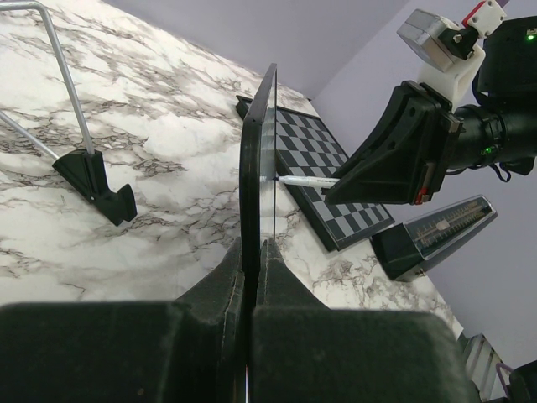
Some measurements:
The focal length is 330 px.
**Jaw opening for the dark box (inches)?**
about 3.1 inches

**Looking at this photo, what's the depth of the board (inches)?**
about 3.9 inches

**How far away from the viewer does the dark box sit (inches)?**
about 22.4 inches

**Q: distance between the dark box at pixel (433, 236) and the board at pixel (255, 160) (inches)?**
about 21.8 inches

